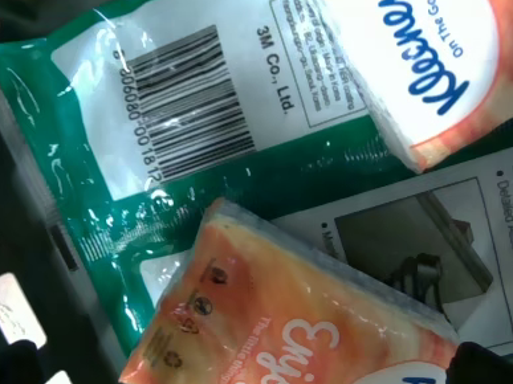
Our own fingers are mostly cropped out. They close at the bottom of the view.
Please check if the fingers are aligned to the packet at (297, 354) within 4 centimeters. yes
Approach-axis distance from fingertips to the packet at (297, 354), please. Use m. 0.007 meters forward.
